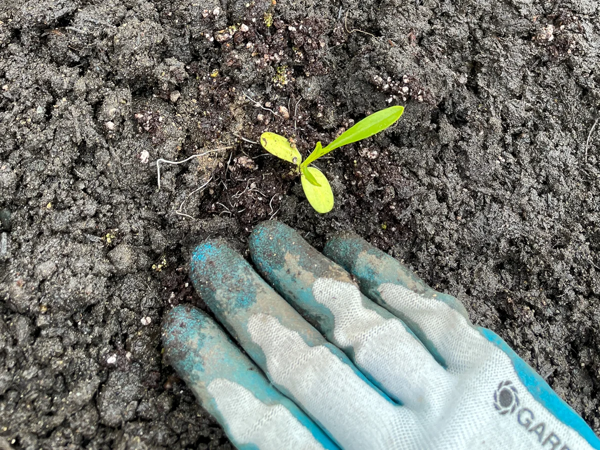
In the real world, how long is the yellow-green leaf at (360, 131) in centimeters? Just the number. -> 3.9
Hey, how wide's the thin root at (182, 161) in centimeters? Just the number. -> 0.1
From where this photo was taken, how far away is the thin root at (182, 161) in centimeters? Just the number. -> 20.5
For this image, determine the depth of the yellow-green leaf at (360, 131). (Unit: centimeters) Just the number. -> 19.0
